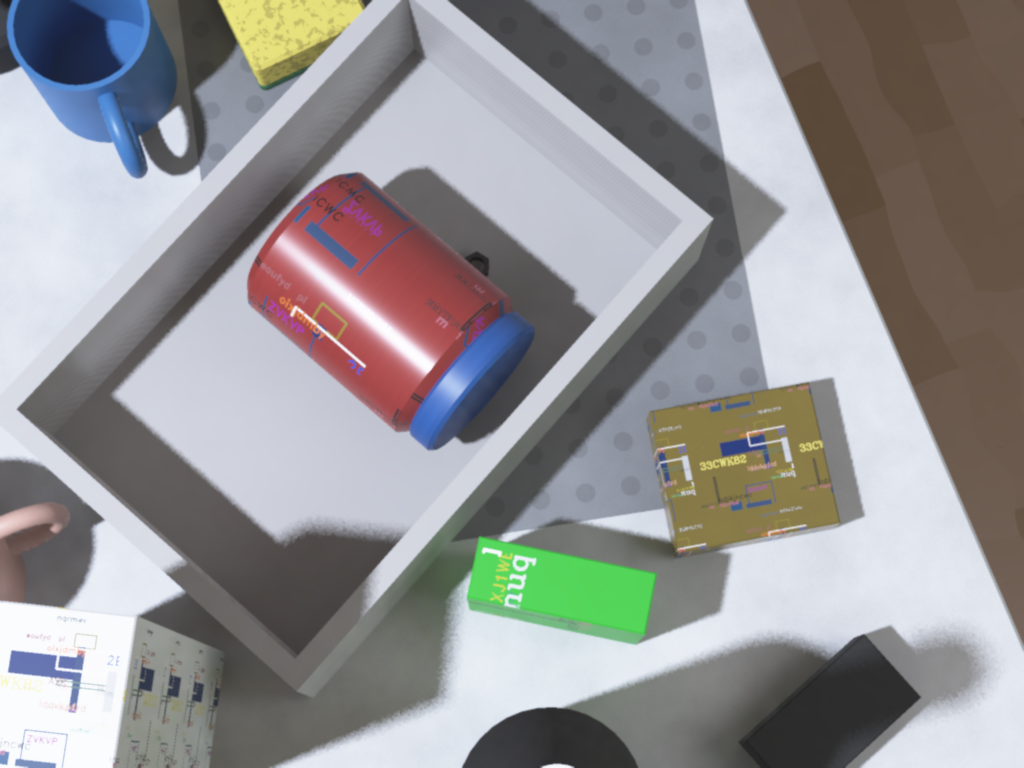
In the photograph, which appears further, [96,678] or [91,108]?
[91,108]

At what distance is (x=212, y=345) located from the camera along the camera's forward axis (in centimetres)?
96.3

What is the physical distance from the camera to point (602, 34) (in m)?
1.001

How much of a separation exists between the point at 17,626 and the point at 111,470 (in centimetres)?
24.4

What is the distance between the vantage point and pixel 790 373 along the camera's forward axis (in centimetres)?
96.4

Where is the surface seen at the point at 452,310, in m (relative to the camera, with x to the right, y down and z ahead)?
(-0.028, -0.035, 0.880)

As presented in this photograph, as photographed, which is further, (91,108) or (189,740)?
(91,108)

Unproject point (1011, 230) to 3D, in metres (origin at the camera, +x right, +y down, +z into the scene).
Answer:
(0.434, -0.133, 1.618)

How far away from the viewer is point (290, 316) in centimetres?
89.8

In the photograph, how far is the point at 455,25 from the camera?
92.2 centimetres

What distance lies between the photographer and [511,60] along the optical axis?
919 millimetres

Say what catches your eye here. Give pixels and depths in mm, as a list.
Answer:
- mug (93, 56): 995 mm
- jar (388, 309): 878 mm

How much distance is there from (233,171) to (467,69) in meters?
0.136

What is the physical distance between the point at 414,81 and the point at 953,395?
29.66 inches

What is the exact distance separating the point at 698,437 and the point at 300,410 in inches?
8.03

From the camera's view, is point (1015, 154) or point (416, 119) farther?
point (1015, 154)

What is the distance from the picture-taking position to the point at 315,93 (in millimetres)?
918

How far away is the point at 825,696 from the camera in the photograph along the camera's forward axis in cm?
90.2
